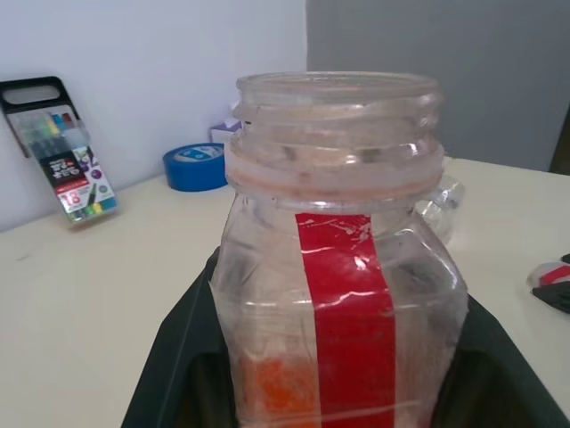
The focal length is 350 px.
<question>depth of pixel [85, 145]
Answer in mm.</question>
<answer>Looks like 477 mm.</answer>
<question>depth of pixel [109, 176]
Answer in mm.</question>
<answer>Looks like 566 mm.</answer>
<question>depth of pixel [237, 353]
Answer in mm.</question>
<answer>Looks like 62 mm.</answer>
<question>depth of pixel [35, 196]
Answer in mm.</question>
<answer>Looks like 495 mm.</answer>
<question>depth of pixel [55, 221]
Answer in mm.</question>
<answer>Looks like 492 mm.</answer>
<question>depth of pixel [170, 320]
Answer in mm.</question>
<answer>Looks like 68 mm.</answer>
